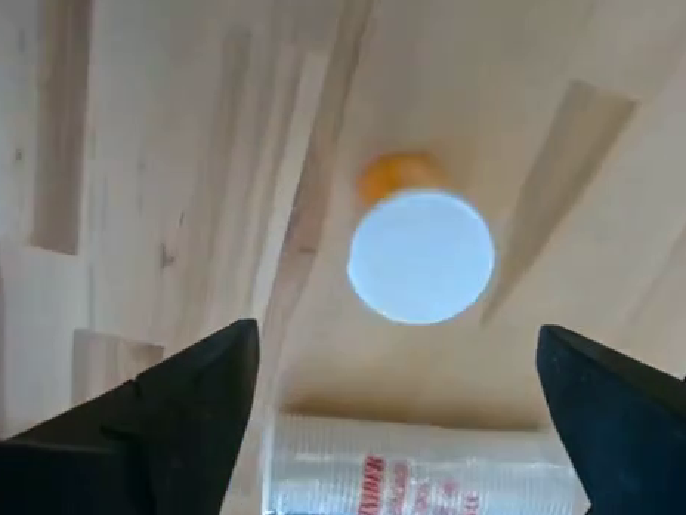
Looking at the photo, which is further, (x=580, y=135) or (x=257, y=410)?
(x=257, y=410)

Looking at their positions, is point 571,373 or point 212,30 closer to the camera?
point 571,373

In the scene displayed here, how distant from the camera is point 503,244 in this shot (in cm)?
22.0

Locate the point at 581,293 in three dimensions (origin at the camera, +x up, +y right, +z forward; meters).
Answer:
(-0.018, 0.118, 0.231)

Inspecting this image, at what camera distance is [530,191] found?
8.21 inches

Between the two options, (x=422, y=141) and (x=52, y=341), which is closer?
(x=422, y=141)

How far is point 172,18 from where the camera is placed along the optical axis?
0.179 m

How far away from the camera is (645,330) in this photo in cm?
24.1

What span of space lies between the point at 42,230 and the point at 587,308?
10.19 inches

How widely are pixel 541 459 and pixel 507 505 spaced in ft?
0.096

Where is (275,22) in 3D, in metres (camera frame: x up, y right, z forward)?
(0.087, -0.025, 0.180)

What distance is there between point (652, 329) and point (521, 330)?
2.77 inches

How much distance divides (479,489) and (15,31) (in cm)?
27.8

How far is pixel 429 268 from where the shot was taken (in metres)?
0.150

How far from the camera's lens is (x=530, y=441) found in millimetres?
248

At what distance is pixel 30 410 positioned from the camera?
25.8 centimetres

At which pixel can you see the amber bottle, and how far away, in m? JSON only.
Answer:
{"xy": [420, 253], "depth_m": 0.149}

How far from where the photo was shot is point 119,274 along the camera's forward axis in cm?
22.4
